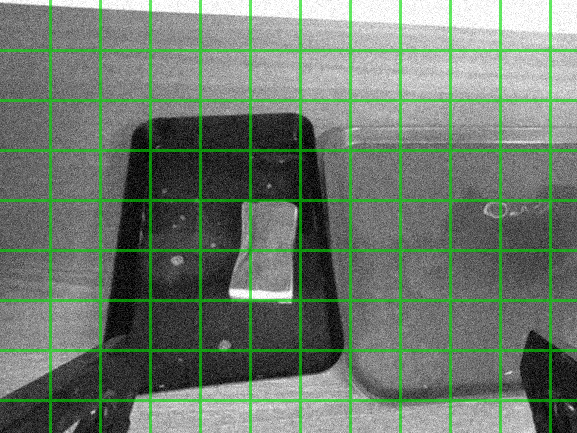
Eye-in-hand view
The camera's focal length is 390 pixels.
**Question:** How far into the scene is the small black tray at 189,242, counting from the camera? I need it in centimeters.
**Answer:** 38.1 cm

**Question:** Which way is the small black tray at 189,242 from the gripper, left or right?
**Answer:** left

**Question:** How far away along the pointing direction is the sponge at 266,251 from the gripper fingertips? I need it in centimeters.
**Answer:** 23.3 cm

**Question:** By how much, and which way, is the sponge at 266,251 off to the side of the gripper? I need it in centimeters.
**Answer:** left 6.0 cm

